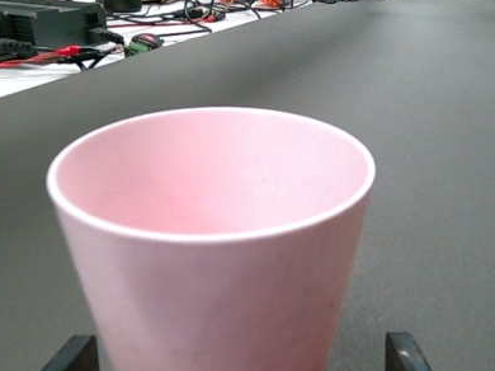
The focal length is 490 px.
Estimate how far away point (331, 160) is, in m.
0.137
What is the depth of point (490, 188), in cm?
29.5
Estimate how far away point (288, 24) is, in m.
0.862
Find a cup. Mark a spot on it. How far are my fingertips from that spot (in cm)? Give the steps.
Where the fingertips would meet: at (245, 366), depth: about 16.4 cm
Cup: at (211, 220), depth: about 15.6 cm
Ahead = object depth - fingertip depth = 15.6 - 16.4 = -0.8 cm
Right of the fingertips: about -1.0 cm
Down from the fingertips: about -5.0 cm
Distance = sqrt(ahead^2 + right^2 + down^2) = sqrt((-0.8)^2 + (-1.0)^2 + (-5.0)^2) = 5.2 cm
